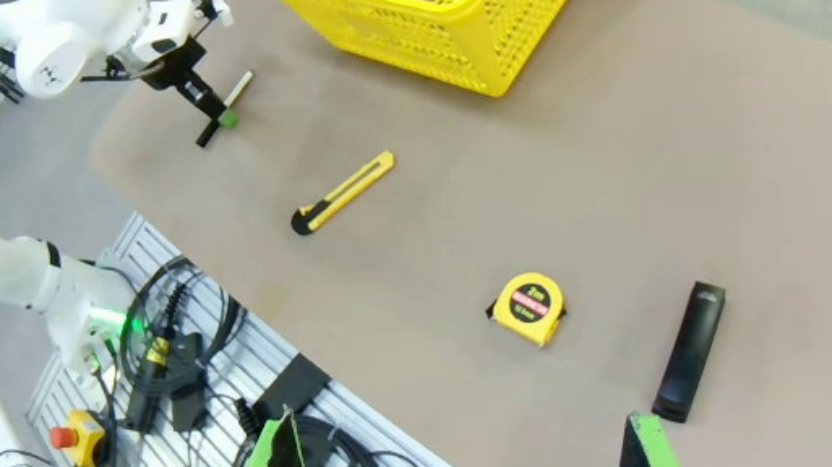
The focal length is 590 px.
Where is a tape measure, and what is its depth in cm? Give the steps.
Position in the image: (531, 305)
Edges: (515, 331), (547, 276)
Apparent size = sqrt((547 - 515)^2 + (331 - 276)^2) = 64 px
Actual size: about 5.8 cm
Distance = focal length * actual size / apparent size = 590 * 5.8 / 64 = 53.5 cm
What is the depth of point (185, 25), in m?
0.623
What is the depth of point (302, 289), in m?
0.652
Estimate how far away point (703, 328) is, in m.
0.457
